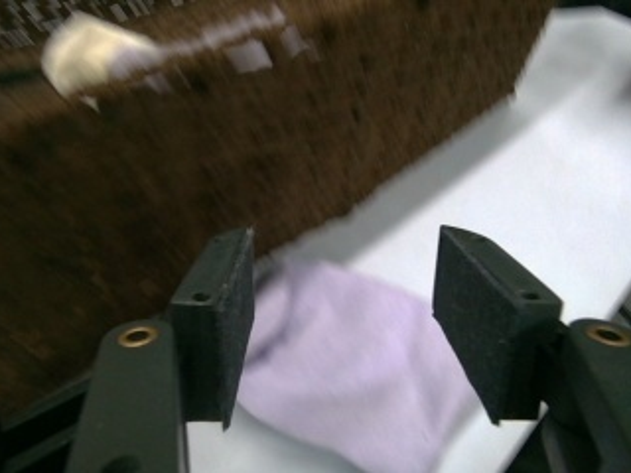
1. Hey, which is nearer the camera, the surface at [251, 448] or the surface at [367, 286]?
The surface at [251, 448] is in front.
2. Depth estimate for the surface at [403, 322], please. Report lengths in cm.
The camera is 19.8 cm from the surface at [403, 322].
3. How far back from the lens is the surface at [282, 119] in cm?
Roughly 15.3 cm.
